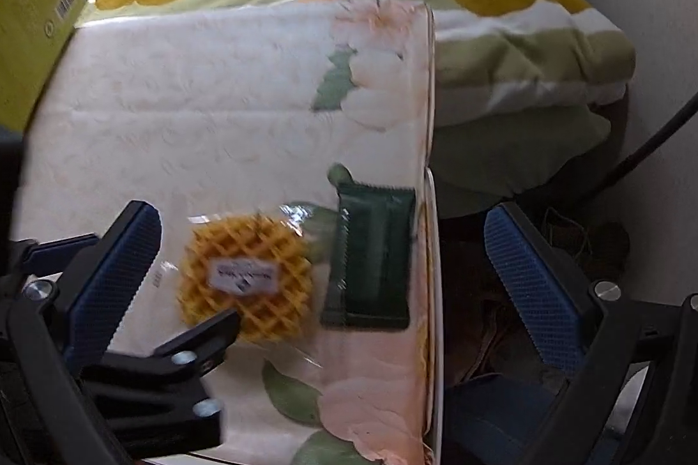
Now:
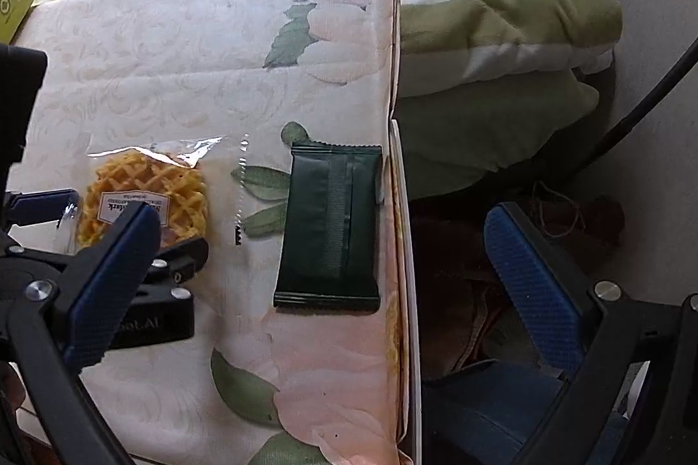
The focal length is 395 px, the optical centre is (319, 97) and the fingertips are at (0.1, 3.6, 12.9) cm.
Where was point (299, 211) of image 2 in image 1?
[344, 244]
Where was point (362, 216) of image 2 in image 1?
[398, 249]
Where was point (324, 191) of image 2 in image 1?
[366, 227]
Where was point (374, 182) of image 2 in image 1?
[409, 220]
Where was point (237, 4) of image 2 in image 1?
[283, 46]
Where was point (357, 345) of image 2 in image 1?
[390, 357]
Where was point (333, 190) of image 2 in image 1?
[374, 226]
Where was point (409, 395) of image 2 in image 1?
[433, 398]
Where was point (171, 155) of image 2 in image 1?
[228, 190]
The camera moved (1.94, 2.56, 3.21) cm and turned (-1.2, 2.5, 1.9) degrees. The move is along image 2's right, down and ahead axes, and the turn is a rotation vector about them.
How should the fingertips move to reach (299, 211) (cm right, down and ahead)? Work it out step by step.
Same point in image 1: (344, 244)
Lens distortion: too large to triangulate
Depth by eye: about 20.6 cm
Right of the camera: about -1.1 cm
Down from the camera: about 6.2 cm
From the fingertips = (right, down, depth) - fingertips = (-1.1, 6.2, 20.6) - (0.1, 3.6, 12.9) = (-1.2, 2.6, 7.7) cm
Is that point where the fingertips would close? no
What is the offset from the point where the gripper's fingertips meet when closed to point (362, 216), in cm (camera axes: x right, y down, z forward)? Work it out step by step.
Same point in image 1: (398, 249)
Lens distortion: too large to triangulate
Depth by eye: about 19.8 cm
Right of the camera: about 2.2 cm
Down from the camera: about 6.2 cm
From the fingertips = (right, down, depth) - fingertips = (2.2, 6.2, 19.8) - (0.1, 3.6, 12.9) = (2.1, 2.6, 6.9) cm
Is that point where the fingertips would close? no
